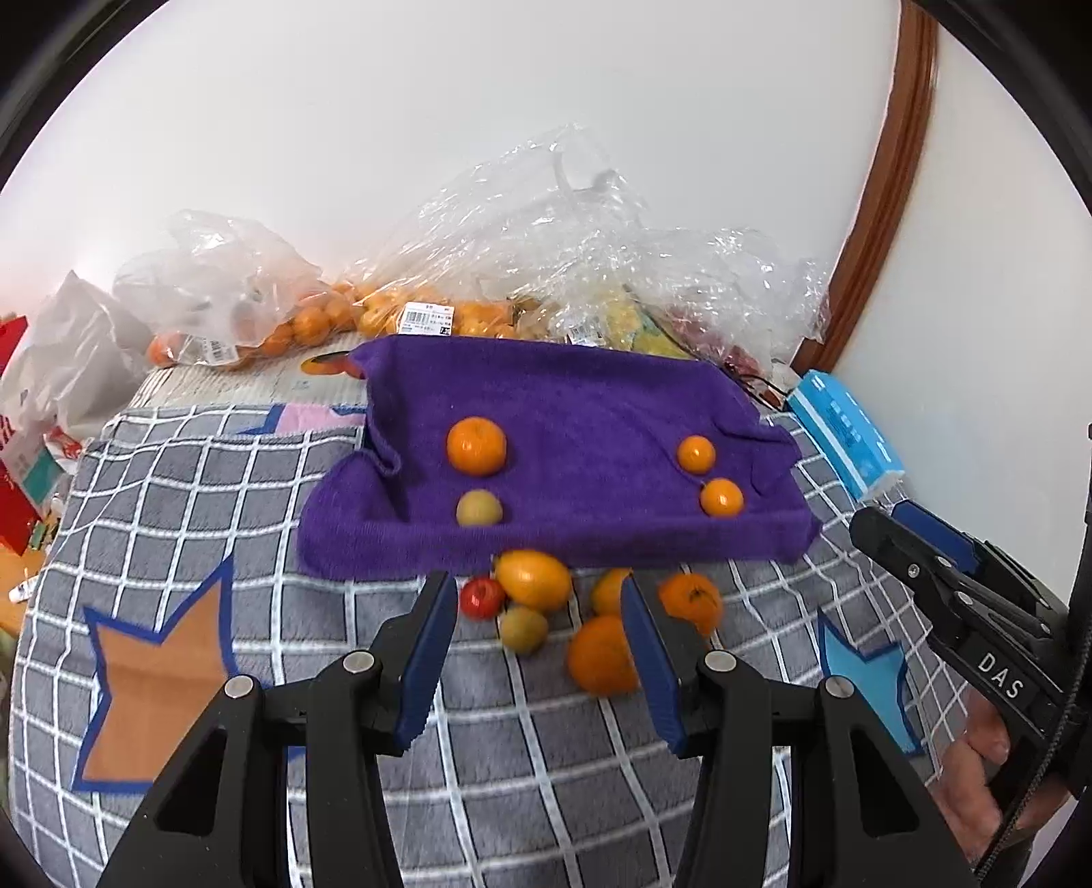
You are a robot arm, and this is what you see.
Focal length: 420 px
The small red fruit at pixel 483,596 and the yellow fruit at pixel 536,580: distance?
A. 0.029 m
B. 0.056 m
A.
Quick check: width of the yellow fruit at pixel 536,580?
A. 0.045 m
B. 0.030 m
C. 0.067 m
B.
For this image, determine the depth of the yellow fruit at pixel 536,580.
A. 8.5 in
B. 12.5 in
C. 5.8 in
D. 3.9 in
A.
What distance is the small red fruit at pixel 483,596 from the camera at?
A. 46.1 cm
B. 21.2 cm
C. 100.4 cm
B.
